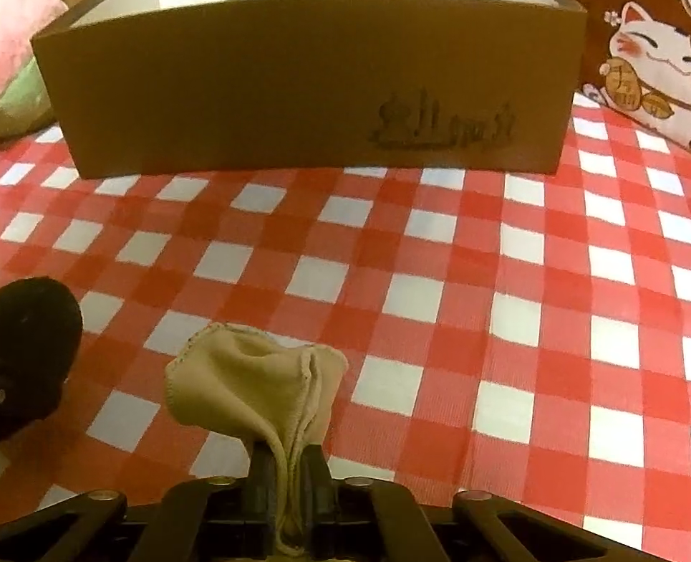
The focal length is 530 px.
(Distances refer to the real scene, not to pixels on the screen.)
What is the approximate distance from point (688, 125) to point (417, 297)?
0.976 feet

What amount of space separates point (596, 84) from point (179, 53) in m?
0.35

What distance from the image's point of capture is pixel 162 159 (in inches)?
13.78

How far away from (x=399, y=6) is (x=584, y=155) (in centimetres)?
18.2

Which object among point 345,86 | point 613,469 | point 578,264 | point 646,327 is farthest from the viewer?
point 345,86

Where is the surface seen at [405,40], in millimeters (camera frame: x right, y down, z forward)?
(37, -138, 284)

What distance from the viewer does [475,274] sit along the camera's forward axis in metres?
0.28

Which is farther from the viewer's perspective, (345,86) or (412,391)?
(345,86)

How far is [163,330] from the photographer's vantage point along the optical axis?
0.26 m

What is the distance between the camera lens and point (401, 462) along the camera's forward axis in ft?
0.68

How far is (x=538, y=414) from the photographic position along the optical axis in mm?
221

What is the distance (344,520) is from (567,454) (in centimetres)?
15.4

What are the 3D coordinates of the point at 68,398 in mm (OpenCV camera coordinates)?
(-133, 56, 229)

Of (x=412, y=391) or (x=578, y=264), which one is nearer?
(x=412, y=391)

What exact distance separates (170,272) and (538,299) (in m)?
0.20

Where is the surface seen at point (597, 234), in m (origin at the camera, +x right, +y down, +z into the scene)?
(0.155, -0.031, 0.303)

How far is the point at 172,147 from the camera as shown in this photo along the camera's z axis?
34.2 cm

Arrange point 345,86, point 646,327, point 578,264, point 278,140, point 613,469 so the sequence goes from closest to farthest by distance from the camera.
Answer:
point 613,469 → point 646,327 → point 578,264 → point 345,86 → point 278,140

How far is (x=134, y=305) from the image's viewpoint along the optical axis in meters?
0.27

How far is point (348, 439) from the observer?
0.22 m

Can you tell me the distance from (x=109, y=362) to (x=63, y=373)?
0.05m

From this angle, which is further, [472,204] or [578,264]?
[472,204]

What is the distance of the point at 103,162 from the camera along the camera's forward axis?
0.35m
